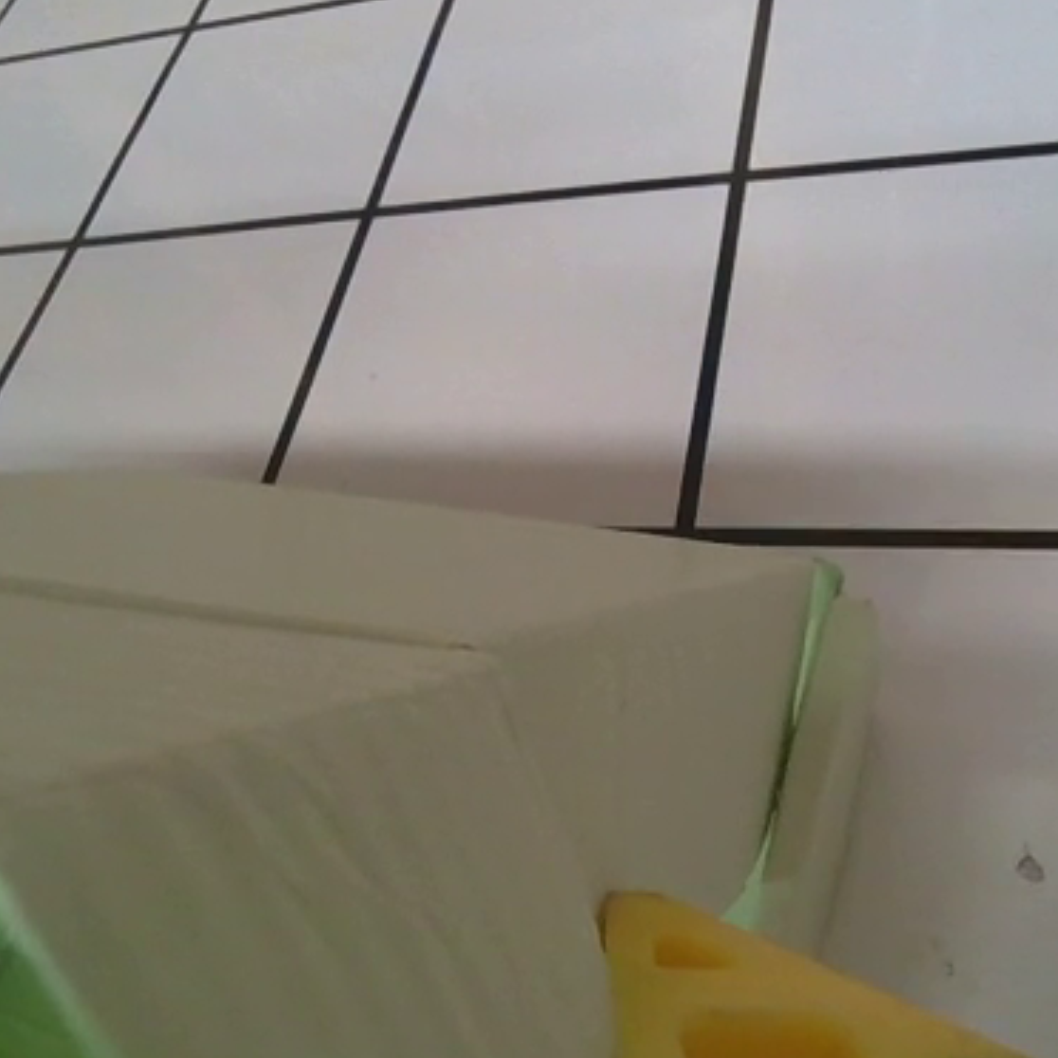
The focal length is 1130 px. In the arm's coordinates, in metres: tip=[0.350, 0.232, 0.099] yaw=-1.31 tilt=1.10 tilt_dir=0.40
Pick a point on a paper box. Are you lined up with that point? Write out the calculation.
Paper box: at (246, 797)
Where the gripper would land if lowered straight down: (601, 969)
Offset right in the image ≈ -0.002 m
Offset up in the image ≈ -0.005 m, ignoring height (the point only appears above the landing spot because of the viewpoint)
Image right, in the arm's axes = (cos(yaw), sin(yaw)) = (cos(-1.31), sin(-1.31)) = (0.258, -0.966)
Image up, in the arm's axes = (-sin(yaw), cos(yaw)) = (0.966, 0.258)
Move = offset right × image right + offset up × image up = -0.002 × (0.258, -0.966) + (-0.005) × (0.966, 0.258) = (-0.005, 0.001) m
Target = tip + move = (0.350, 0.232) + (-0.005, 0.001) = (0.345, 0.233) m
Distance to move = √((-0.005)² + 0.001²) = 0.005 m
Lined up (within 0.02 m)? 0.005 < 0.02, so yes
